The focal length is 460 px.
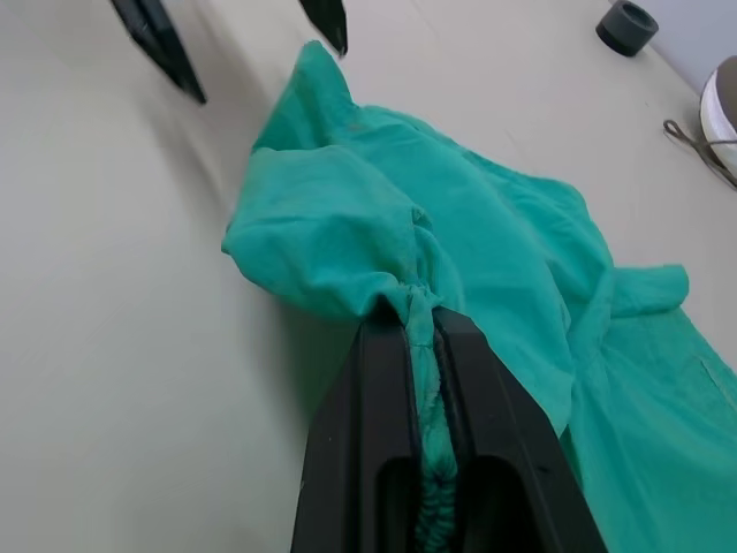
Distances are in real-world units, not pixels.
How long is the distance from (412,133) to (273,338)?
0.429 ft

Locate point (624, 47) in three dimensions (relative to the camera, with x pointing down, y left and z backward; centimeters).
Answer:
(-28.3, -32.3, -55.5)

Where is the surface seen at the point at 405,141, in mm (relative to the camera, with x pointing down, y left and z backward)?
(-73, -23, -244)

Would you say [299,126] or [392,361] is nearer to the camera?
[392,361]

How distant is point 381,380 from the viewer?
0.217 ft

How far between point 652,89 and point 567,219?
37.1 centimetres

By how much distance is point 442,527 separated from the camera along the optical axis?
0.206 ft

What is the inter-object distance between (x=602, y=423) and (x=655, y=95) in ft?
1.604

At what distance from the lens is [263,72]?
1.011 ft

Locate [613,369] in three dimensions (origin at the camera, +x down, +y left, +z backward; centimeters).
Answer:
(5.0, -13.5, -24.4)

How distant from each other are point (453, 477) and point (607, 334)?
246 mm

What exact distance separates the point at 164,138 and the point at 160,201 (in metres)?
0.043

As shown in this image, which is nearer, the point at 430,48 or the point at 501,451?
the point at 501,451

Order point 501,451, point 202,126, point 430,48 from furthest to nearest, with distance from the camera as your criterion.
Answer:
point 430,48 > point 202,126 > point 501,451

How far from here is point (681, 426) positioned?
24.3cm

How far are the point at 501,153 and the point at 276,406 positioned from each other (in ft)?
0.861

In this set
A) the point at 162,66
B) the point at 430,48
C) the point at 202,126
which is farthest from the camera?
the point at 430,48

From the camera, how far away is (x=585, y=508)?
0.180 feet

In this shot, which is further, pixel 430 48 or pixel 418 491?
pixel 430 48

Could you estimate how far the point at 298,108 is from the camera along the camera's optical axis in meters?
0.252

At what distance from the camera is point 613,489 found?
0.203 meters

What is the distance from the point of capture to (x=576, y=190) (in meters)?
0.336

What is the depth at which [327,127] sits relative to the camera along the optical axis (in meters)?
0.253
